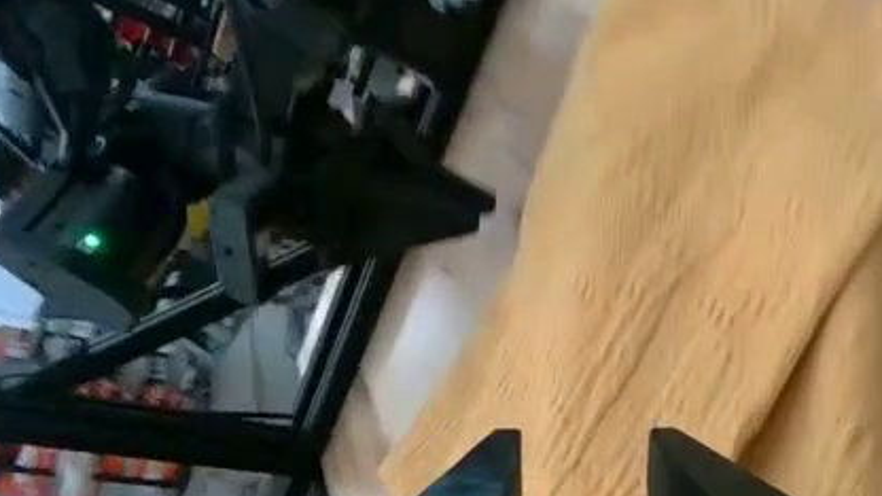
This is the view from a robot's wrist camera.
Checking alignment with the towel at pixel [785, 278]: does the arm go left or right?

right

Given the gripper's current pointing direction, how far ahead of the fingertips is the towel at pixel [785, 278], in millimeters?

105 mm

